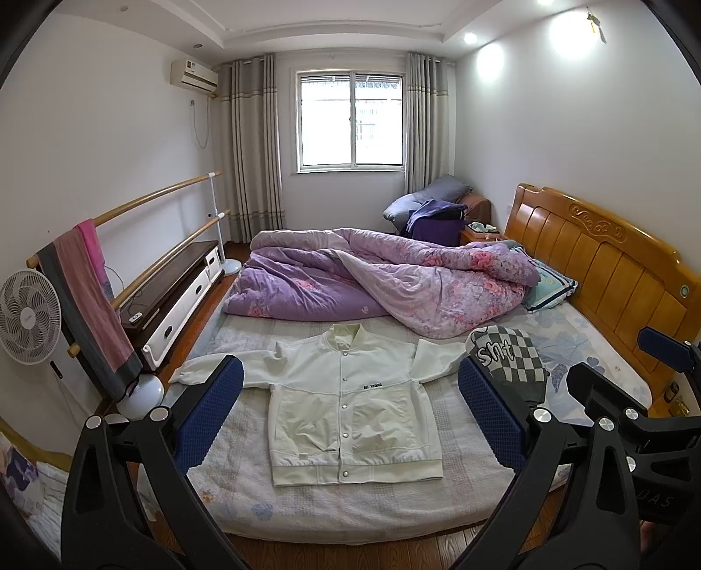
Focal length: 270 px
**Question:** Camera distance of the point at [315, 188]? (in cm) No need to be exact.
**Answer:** roughly 328 centimetres

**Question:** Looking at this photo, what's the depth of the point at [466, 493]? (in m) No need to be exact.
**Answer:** roughly 0.49 metres

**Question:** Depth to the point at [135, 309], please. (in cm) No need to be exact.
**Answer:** roughly 137 centimetres

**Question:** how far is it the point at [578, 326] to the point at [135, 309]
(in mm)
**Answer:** roughly 2702 millimetres

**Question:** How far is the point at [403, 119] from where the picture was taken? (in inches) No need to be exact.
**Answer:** roughly 115 inches

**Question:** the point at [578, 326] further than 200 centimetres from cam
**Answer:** nope

